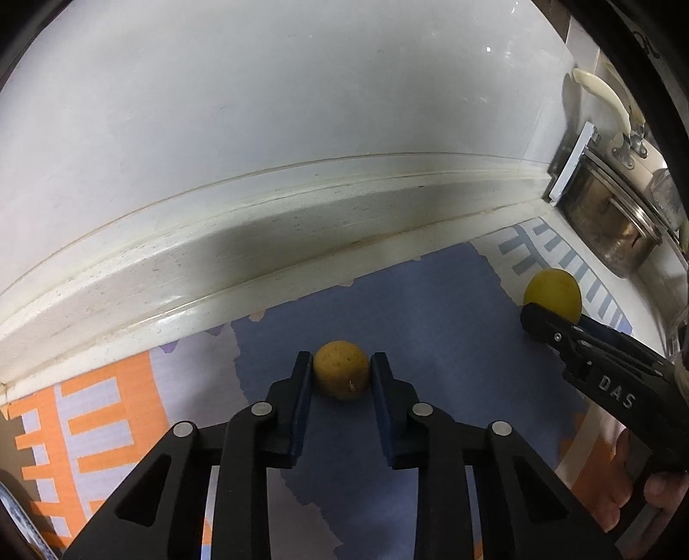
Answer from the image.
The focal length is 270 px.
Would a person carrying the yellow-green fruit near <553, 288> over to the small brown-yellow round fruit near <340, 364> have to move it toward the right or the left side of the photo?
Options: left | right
left
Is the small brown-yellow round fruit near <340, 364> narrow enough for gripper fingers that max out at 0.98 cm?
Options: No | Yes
No
